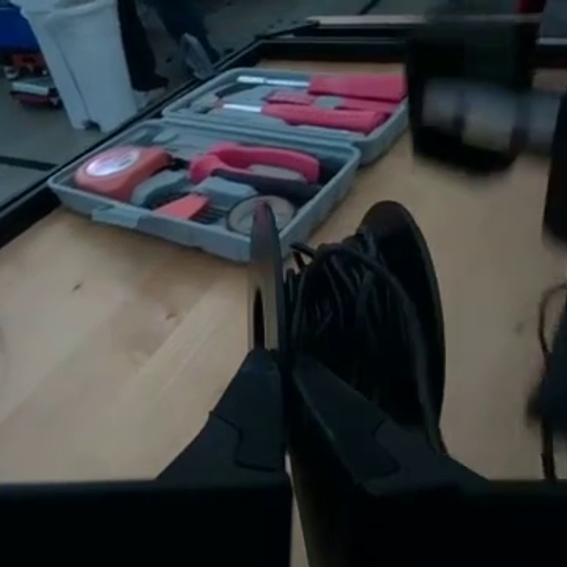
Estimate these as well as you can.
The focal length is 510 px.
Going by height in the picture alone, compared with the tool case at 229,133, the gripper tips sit lower.
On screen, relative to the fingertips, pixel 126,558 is lower.
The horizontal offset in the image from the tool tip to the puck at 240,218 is 1.1cm to the left.
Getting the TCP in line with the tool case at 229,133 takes 2.1cm to the left and 3.3cm up.
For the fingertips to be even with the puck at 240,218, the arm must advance 20.8cm.
